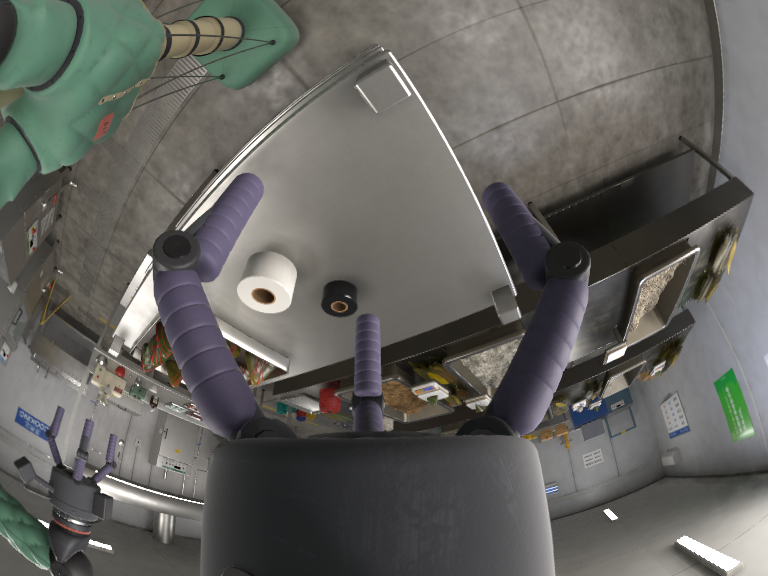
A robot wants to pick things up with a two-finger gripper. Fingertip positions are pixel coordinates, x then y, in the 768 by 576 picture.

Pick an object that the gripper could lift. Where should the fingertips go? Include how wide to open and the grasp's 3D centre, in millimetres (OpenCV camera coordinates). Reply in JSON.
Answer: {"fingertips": [[354, 99], [410, 69]], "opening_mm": 58, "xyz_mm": [-2, -181, 214]}

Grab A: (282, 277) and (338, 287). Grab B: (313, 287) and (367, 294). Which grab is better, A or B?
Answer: B

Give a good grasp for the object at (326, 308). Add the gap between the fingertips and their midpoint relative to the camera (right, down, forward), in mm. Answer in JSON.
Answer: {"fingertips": [[316, 292], [364, 296]], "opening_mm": 75, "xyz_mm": [-68, 10, 445]}

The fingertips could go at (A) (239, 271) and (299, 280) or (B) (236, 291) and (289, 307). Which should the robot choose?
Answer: A

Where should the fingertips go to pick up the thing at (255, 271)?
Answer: [[239, 270], [297, 288]]

